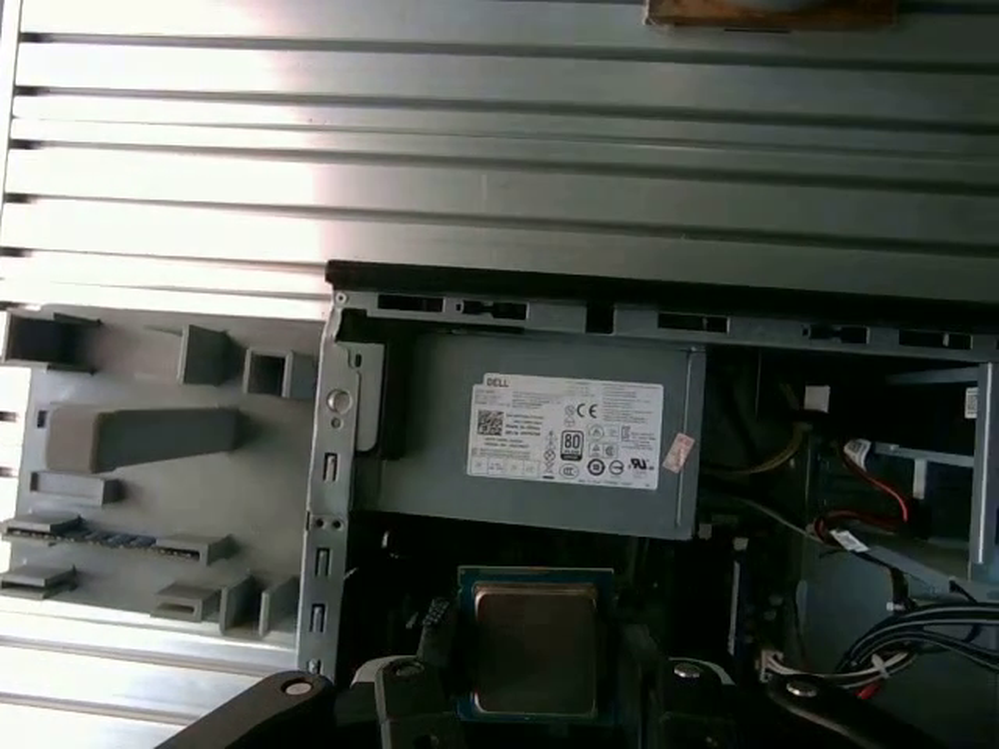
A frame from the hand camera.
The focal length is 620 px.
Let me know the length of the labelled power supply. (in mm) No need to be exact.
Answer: Approx. 128 millimeters.
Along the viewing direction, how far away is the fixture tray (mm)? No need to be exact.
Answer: Approx. 319 millimeters.
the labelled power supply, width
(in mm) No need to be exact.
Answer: Approx. 80 millimeters.
